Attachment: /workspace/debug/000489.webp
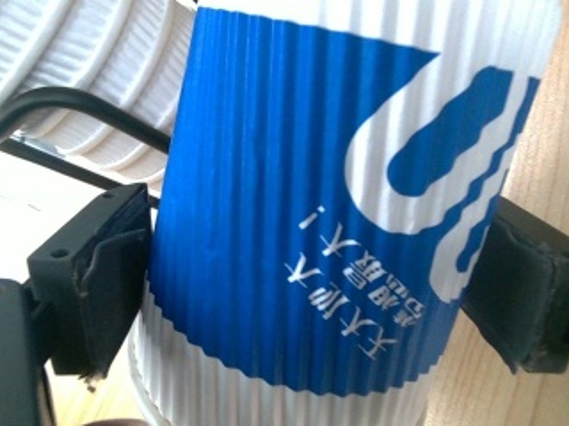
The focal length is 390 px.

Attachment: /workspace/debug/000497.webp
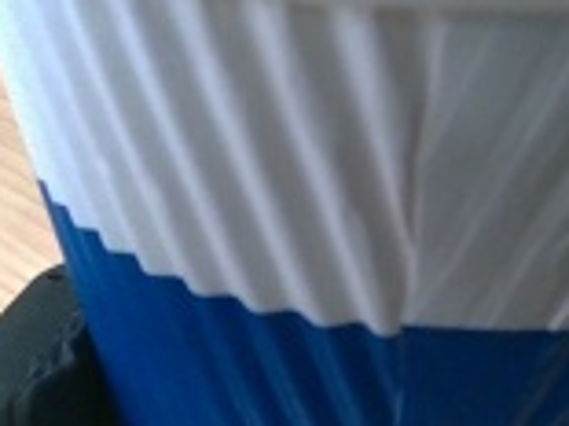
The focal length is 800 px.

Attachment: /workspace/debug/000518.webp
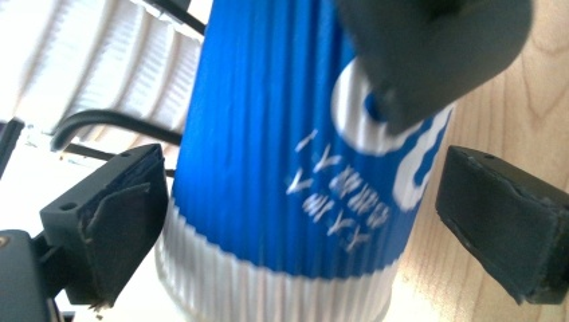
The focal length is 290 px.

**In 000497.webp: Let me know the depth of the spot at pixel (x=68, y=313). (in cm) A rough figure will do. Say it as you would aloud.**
eight centimetres

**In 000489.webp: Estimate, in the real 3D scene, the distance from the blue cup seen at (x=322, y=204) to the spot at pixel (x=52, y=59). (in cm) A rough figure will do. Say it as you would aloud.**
ten centimetres

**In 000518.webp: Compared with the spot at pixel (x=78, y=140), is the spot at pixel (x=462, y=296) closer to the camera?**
yes

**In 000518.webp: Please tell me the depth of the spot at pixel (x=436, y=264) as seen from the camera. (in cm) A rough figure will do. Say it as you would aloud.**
twelve centimetres

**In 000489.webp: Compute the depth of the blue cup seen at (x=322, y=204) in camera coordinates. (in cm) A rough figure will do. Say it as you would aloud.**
six centimetres

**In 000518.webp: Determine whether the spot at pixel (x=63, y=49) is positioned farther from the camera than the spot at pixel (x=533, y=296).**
yes

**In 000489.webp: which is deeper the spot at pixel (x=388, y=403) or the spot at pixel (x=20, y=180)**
the spot at pixel (x=20, y=180)

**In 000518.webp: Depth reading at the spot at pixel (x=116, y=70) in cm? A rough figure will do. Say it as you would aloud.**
twelve centimetres

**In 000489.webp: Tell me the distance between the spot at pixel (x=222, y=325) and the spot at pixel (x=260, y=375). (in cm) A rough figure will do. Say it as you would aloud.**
one centimetre

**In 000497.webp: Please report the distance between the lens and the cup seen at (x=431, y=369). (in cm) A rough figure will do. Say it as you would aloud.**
five centimetres

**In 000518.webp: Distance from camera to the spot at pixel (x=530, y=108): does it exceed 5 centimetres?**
yes

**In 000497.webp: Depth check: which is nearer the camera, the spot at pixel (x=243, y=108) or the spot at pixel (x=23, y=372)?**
the spot at pixel (x=243, y=108)

